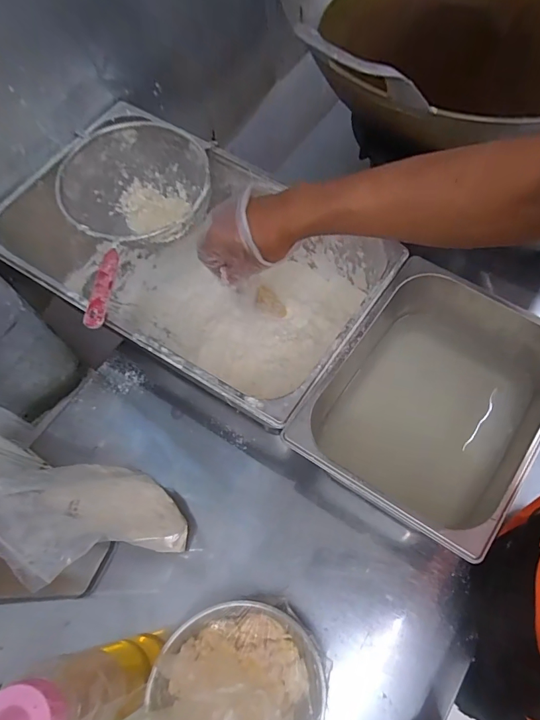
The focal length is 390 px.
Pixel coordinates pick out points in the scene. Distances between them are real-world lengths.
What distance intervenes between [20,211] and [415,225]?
1.884ft

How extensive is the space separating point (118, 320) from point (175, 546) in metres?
0.39

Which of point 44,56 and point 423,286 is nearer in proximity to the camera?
point 423,286

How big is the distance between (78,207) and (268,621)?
64.8 cm

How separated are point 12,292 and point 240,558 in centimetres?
44.7

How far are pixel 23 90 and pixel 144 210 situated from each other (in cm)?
17.7

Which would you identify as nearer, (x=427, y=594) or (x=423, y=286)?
(x=427, y=594)

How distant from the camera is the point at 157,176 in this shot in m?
0.75

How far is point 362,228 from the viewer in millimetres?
435

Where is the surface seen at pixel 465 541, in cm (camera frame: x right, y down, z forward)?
(20.9, 19.4, 36.1)

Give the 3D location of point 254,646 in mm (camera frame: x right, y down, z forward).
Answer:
(-19, 350, 420)

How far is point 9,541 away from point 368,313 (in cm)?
45.3

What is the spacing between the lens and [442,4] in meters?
0.77

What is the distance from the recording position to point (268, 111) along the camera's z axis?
1.03 metres

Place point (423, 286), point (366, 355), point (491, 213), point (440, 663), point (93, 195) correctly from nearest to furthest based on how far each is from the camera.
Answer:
point (491, 213) < point (440, 663) < point (423, 286) < point (366, 355) < point (93, 195)

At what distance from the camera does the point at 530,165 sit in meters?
0.33

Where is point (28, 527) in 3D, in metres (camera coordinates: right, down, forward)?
(-0.219, 0.161, 0.374)

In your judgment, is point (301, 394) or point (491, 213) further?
point (301, 394)

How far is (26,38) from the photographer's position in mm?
649

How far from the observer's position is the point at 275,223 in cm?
46.2

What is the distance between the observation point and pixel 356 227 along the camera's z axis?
0.44m

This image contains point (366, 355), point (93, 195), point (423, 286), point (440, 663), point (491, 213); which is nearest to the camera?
point (491, 213)

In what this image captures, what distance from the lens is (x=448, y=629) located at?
42.4 centimetres
